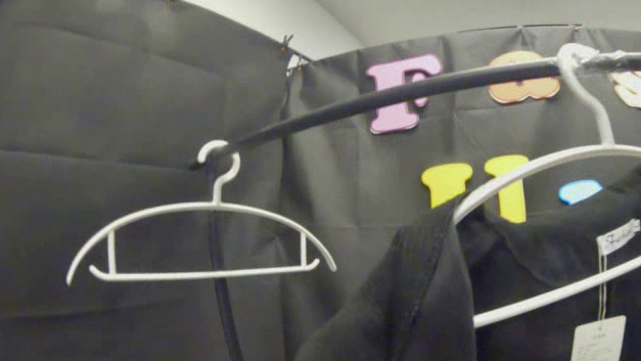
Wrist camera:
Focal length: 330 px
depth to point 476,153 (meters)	0.915
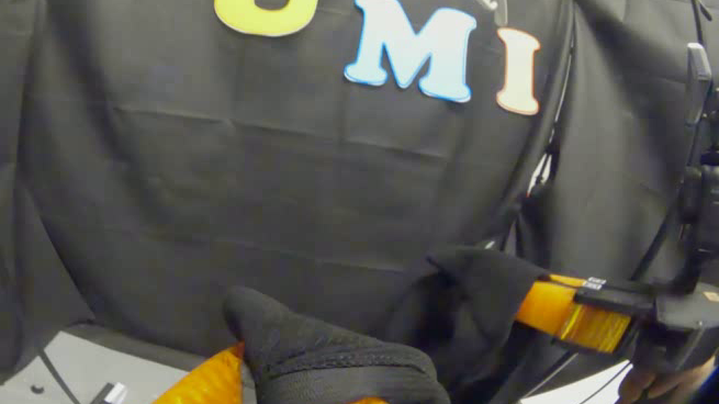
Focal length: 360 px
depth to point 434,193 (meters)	0.954
